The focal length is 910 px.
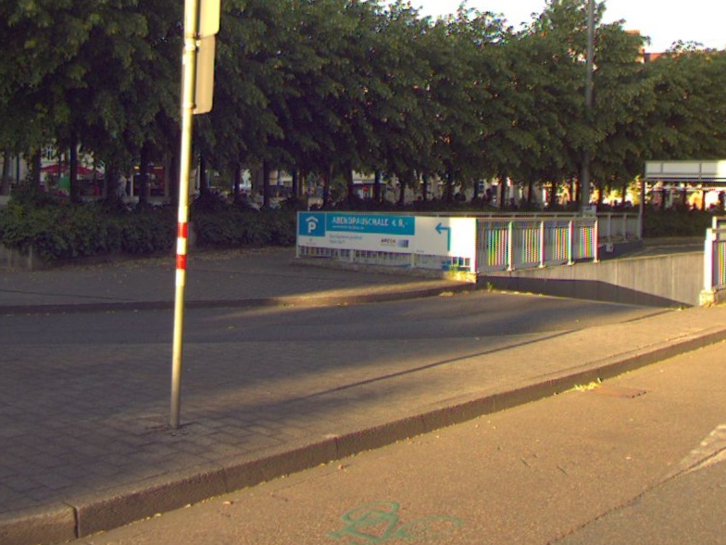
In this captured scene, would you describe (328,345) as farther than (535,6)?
No

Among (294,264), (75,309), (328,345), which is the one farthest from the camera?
(294,264)

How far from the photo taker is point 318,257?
18.5 meters

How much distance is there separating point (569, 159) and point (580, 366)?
84.9ft

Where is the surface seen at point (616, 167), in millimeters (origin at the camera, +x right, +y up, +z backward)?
(9140, 3785, -35227)

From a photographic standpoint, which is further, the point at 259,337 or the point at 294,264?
the point at 294,264

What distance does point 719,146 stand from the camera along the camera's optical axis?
3917 centimetres

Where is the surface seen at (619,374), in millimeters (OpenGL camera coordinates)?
(2342, -888, -9108)

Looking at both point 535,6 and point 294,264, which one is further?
point 535,6

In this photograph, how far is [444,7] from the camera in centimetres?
3158

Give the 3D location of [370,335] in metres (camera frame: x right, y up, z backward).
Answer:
(0.05, -0.62, -9.80)

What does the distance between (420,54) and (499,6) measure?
269 inches

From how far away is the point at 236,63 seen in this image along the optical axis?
2092 cm

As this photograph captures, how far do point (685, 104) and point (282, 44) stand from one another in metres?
19.4

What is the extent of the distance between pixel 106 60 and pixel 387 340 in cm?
947

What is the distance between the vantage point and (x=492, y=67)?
31.5 meters

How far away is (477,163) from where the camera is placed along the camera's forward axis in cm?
3139

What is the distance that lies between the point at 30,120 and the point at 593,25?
947 inches

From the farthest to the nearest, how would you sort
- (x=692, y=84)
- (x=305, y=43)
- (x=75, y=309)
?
(x=692, y=84) > (x=305, y=43) > (x=75, y=309)

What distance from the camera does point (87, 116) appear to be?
1593 centimetres

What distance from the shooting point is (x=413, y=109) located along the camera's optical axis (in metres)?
27.3

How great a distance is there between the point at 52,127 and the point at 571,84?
2187 centimetres

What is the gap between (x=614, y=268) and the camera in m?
22.2
